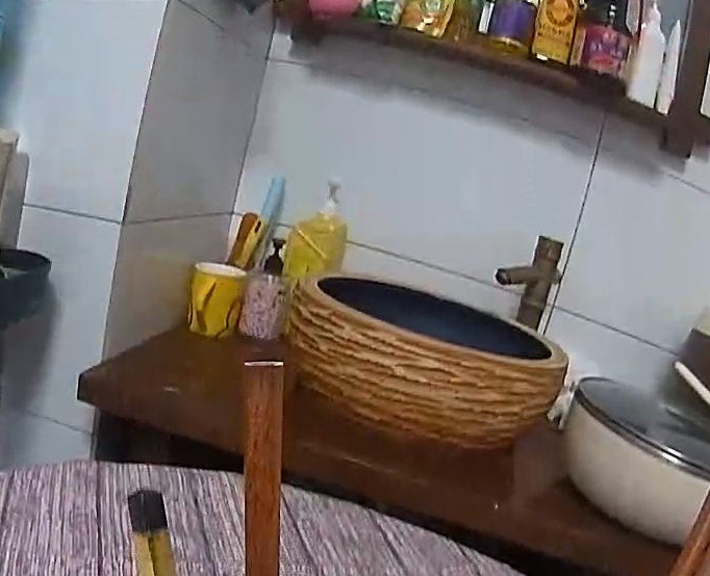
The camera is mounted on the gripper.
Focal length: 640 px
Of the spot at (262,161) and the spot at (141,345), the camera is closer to the spot at (141,345).
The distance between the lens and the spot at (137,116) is 73.6cm.
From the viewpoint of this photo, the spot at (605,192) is 104.4cm away.
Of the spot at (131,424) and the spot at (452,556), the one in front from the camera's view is the spot at (452,556).
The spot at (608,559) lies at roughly 64.8cm from the camera.
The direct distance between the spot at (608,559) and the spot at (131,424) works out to 62.4cm.
